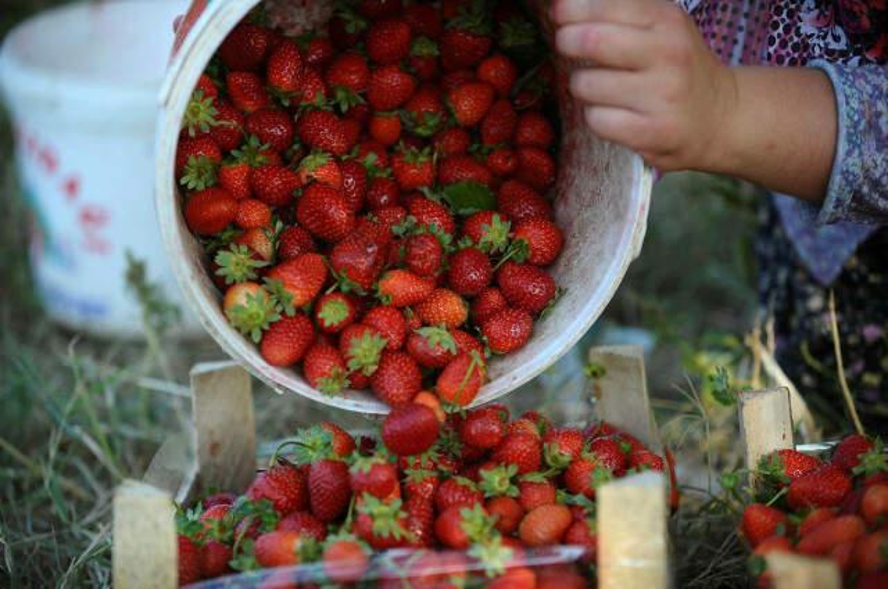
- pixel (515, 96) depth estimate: 99cm
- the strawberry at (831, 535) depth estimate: 75cm
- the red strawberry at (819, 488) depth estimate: 81cm
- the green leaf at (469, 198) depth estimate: 94cm
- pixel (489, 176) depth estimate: 96cm
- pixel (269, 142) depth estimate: 91cm
